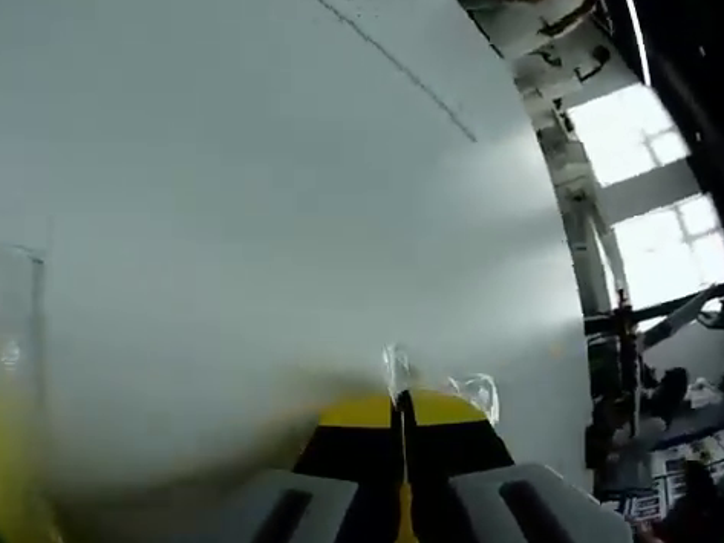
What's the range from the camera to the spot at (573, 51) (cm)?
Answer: Approx. 403.2 centimeters.
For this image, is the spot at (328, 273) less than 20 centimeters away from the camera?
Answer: Yes.
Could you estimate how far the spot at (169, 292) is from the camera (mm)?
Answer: Approx. 93 millimeters.
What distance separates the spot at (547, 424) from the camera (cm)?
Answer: Approx. 29.7 centimeters.
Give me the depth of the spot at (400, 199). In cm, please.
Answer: Approx. 19.5 centimeters.
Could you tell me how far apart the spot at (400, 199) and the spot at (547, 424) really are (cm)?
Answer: Approx. 30.7 centimeters.
